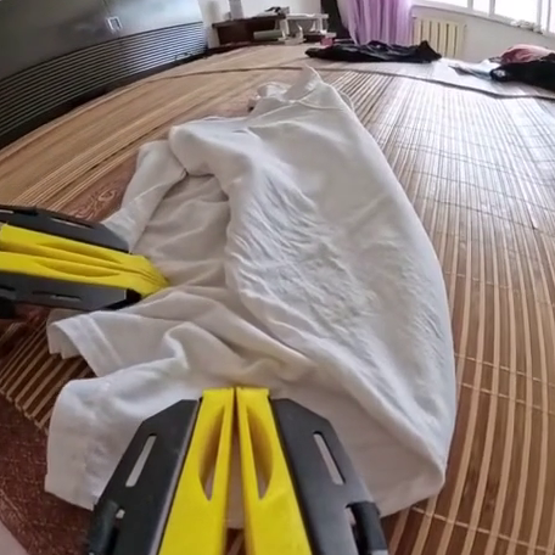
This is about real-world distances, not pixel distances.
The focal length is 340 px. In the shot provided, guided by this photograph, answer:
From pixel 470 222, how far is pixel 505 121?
483 mm

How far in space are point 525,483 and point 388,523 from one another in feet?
0.263

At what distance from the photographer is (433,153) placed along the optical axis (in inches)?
17.48

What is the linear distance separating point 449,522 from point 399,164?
390mm

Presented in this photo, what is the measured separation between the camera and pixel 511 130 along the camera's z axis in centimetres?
55.2

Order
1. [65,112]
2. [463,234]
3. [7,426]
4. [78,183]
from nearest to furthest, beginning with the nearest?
[7,426]
[463,234]
[78,183]
[65,112]

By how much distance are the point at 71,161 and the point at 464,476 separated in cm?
71.8

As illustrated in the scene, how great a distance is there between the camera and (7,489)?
0.462 feet

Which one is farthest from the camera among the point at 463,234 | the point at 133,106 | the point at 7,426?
the point at 133,106

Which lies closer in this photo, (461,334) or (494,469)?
(494,469)

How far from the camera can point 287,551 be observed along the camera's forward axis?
53 millimetres

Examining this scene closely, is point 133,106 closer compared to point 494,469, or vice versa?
point 494,469

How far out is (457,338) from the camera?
20.9 centimetres

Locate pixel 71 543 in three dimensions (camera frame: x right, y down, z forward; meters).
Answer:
(-0.108, 0.135, 0.121)

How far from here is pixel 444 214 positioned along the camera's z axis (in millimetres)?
325

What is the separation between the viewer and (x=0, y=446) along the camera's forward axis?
162 mm

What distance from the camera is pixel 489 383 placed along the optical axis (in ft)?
0.591

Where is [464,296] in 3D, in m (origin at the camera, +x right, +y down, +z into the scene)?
(0.140, 0.009, 0.239)

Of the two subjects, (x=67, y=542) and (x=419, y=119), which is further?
(x=419, y=119)

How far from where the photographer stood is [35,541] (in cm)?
12.1

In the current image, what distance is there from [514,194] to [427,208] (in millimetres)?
143

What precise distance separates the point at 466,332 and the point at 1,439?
1.075 feet

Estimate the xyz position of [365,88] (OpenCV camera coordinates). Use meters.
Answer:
(0.208, -0.445, 0.746)
